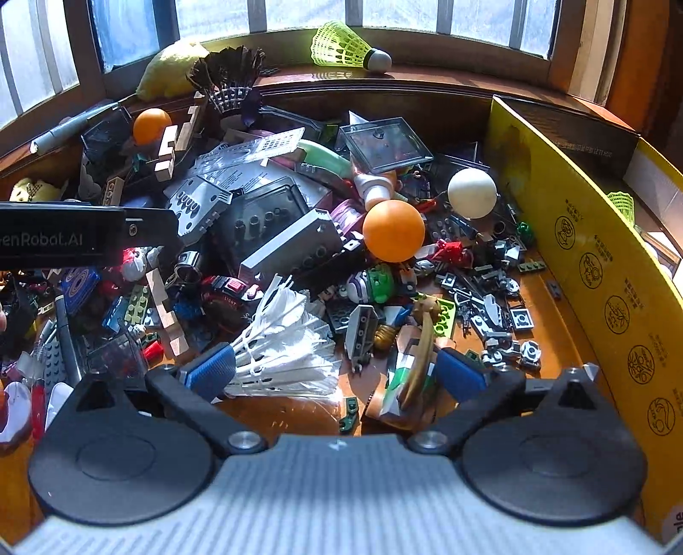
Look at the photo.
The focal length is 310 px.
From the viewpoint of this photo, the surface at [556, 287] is 21.9 cm away.
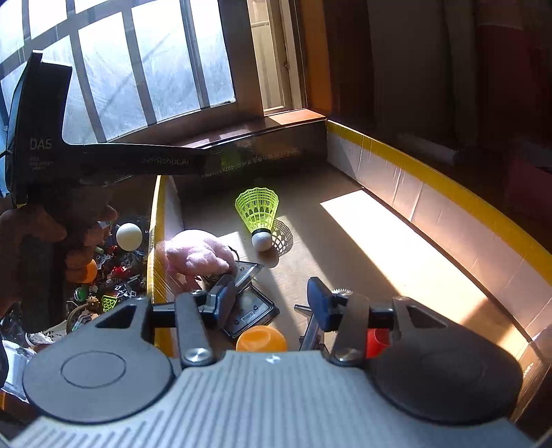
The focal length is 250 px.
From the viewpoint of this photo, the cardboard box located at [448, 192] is 25.7 cm away.
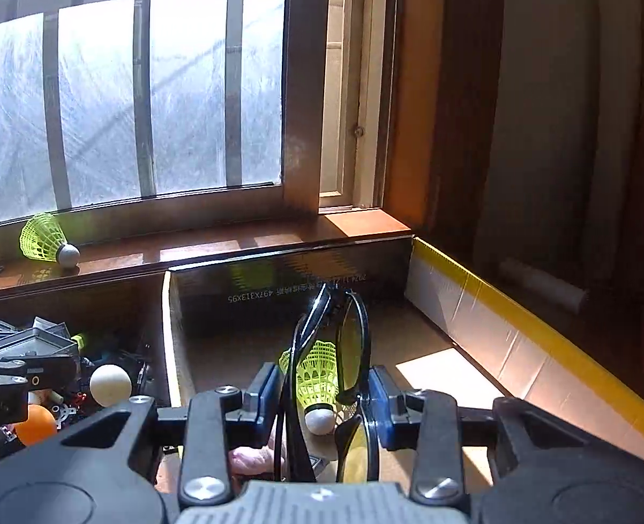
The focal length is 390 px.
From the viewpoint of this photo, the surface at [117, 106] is 42.3 cm away.
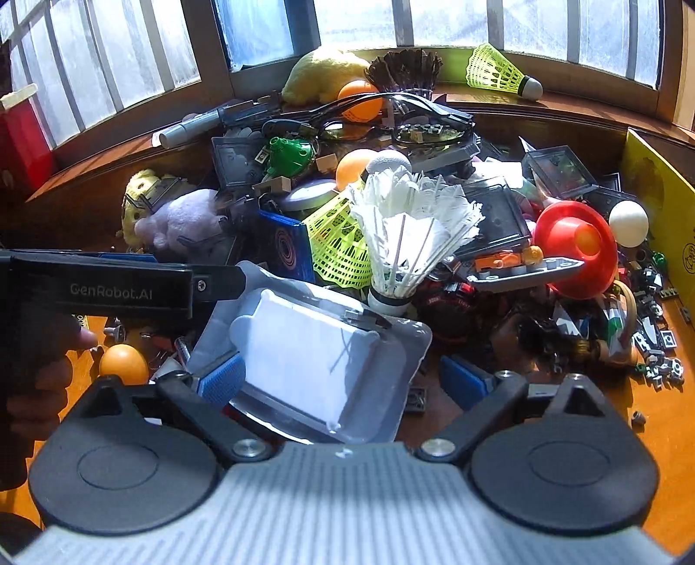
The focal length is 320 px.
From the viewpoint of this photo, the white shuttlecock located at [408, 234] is 15.1 cm away.
